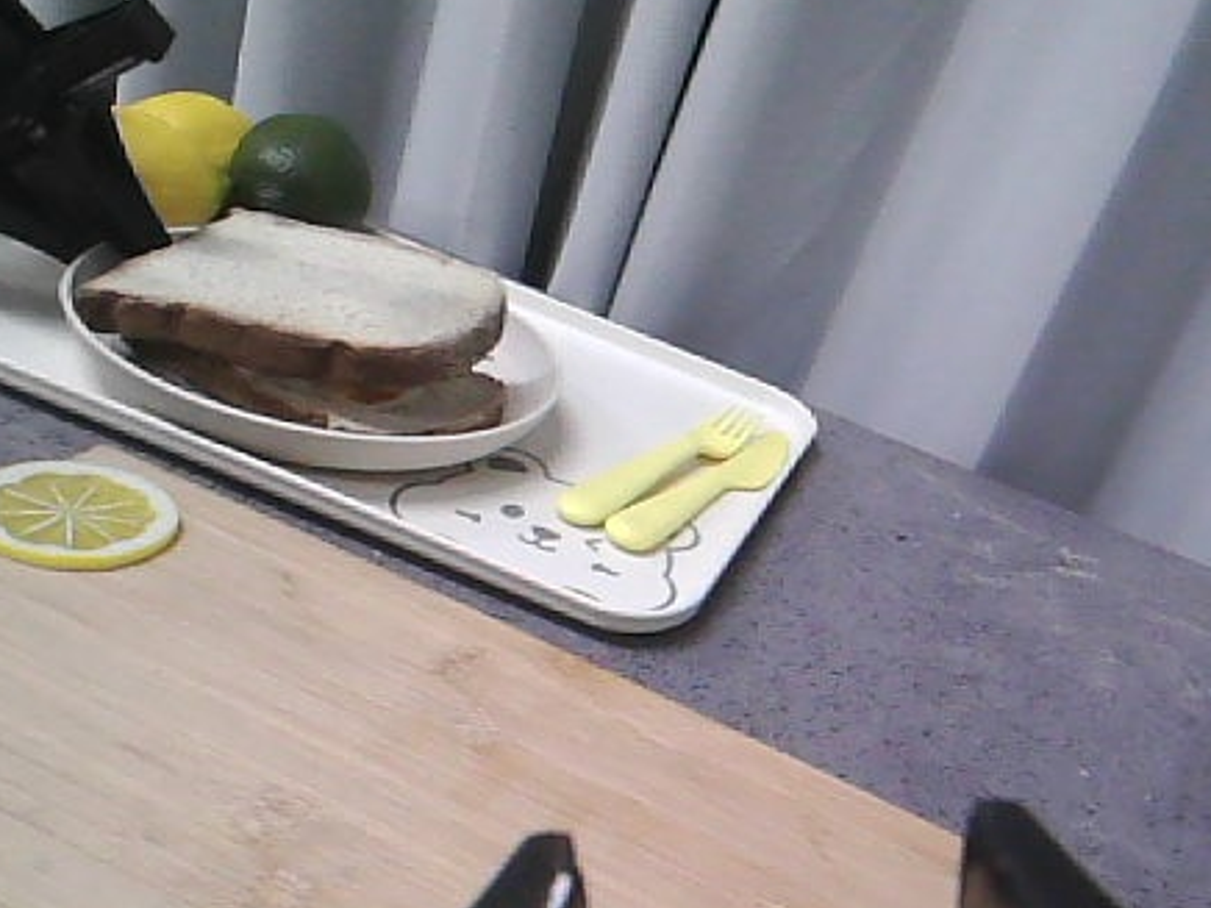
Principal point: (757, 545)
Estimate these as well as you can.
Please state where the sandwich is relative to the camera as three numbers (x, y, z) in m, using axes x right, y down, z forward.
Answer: (-0.174, -0.083, 0.509)
